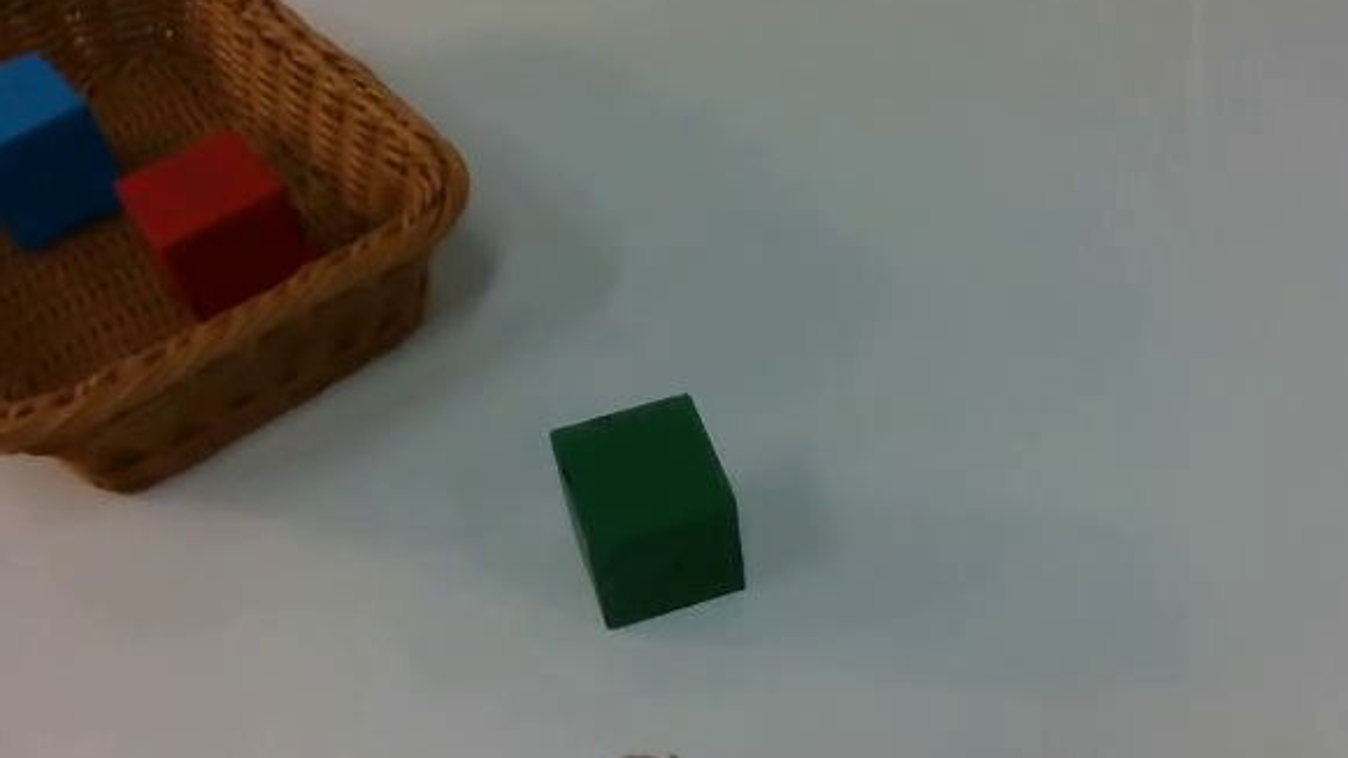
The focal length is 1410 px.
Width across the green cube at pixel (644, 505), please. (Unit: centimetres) 5.0 cm
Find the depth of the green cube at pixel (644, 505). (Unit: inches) 17.1 in
